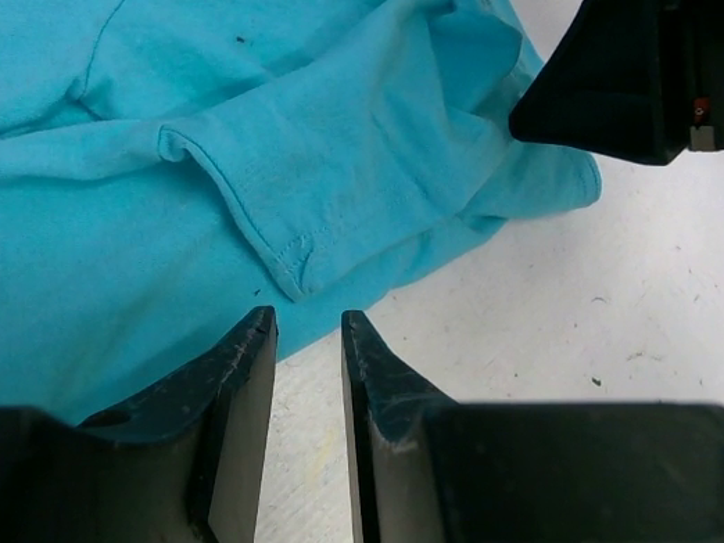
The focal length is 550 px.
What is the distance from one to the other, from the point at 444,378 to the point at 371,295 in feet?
0.20

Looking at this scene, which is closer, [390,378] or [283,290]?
[390,378]

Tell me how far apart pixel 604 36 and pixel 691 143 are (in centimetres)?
5.0

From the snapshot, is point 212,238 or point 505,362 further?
point 505,362

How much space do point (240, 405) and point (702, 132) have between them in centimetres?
17.2

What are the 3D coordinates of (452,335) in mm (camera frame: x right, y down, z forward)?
(40, 29, 248)

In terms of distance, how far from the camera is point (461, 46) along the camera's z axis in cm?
23.6

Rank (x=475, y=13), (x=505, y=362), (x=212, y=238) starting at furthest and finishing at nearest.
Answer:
(x=505, y=362), (x=475, y=13), (x=212, y=238)

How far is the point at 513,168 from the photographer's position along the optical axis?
0.854 feet

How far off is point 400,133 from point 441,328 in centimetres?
8.9

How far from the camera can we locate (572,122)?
22.7cm

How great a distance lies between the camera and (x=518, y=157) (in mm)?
264

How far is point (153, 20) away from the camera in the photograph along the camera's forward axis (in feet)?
0.58

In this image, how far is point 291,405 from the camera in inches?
7.88

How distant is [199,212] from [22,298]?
0.06 m

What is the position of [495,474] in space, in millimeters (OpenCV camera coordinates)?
(8, 12, 32)

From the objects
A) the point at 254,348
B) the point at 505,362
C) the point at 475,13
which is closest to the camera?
the point at 254,348

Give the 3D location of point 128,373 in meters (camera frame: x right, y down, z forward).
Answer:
(-0.072, 0.031, 0.163)

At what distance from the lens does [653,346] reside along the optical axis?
34.0 centimetres

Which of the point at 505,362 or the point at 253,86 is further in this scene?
the point at 505,362

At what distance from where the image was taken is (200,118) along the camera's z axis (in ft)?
0.52

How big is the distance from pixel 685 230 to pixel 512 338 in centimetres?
18.7

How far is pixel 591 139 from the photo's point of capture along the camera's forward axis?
22.4 centimetres
